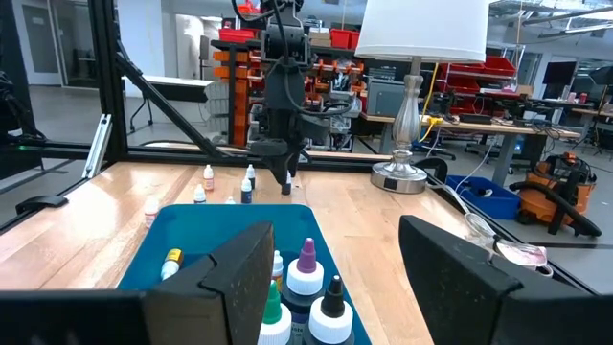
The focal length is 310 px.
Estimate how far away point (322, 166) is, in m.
0.784
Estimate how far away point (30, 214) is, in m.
0.471
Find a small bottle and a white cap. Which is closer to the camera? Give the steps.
Small bottle: pixel (173, 262), depth ≈ 35.6 cm
White cap: pixel (330, 329), depth ≈ 18.9 cm
Comparison: 18.9 < 35.6
Answer: white cap
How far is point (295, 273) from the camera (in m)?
0.233
